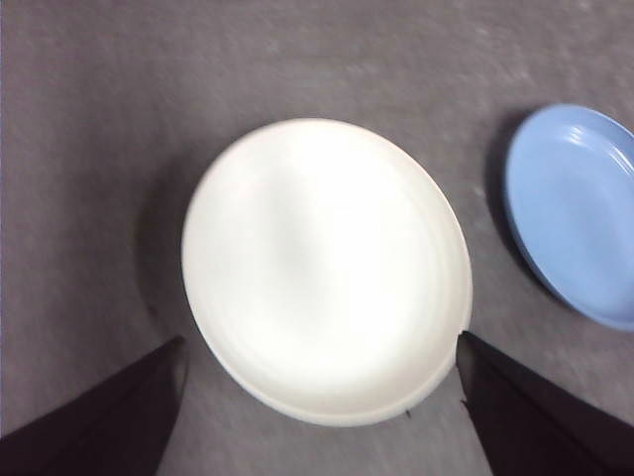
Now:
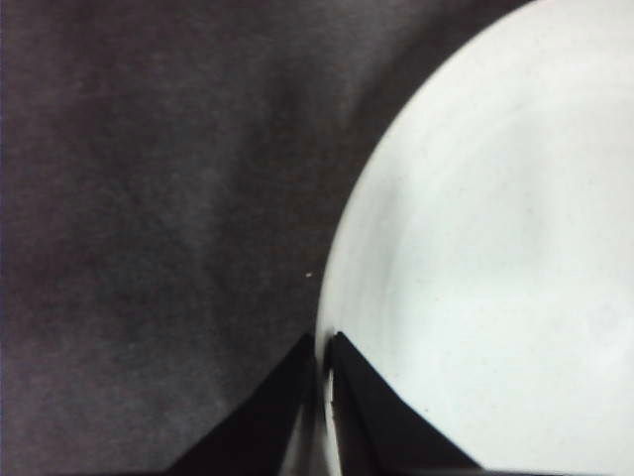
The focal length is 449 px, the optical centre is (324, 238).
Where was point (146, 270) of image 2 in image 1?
[108, 239]
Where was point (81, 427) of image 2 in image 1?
[69, 313]
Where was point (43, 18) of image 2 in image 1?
[72, 139]
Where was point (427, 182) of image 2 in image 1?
[239, 201]
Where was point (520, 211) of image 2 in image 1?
[283, 215]
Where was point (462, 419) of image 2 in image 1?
[262, 306]
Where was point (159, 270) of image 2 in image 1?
[115, 239]
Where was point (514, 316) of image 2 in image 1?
[285, 259]
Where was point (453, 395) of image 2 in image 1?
[257, 294]
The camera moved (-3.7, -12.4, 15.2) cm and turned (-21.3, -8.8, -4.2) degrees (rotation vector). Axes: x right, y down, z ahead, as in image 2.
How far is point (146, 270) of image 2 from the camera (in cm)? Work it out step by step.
In image 1: (108, 239)
Lens distortion: small
Corrected for the turn = (108, 239) rotated by (21.3, 8.8, 4.2) degrees = (182, 55)
Disparity in y = 55 - 270 = -215 px
Pixels from centre = 55 - 238 = -183 px
Depth = (focal length * move down - pixels from centre * move ahead) / disparity = (449 * (-12.4) - (-183) * 15.2) / (-215) = (-5567.6 - (-2781.6)) / (-215) = -2786 / (-215) = 13.0 cm
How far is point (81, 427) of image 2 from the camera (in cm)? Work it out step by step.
In image 1: (69, 313)
Lens distortion: small
Corrected for the turn = (69, 313) rotated by (21.3, 8.8, 4.2) degrees = (153, 129)
Disparity in y = 129 - 427 = -298 px
Pixels from centre = 129 - 238 = -109 px
Depth = (focal length * move down - pixels from centre * move ahead) / disparity = (449 * (-12.4) - (-109) * 15.2) / (-298) = (-5567.6 - (-1656.8)) / (-298) = -3910.8 / (-298) = 13.1 cm
